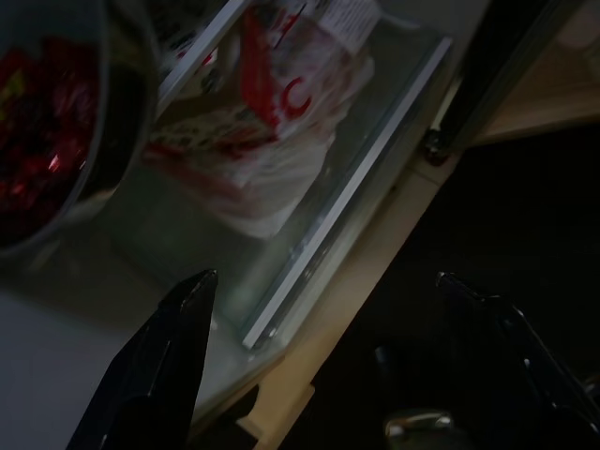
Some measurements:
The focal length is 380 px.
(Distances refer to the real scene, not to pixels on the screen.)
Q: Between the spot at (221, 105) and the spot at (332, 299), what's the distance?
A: 20.5 inches
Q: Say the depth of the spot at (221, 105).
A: 11.5 inches
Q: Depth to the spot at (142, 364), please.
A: 2.8 inches
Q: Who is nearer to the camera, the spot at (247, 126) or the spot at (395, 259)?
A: the spot at (247, 126)
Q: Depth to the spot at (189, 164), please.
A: 15.2 inches
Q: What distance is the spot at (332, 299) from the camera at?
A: 29.1 inches
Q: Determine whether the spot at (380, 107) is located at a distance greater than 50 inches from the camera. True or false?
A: false
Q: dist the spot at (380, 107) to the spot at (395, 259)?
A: 13.9 inches
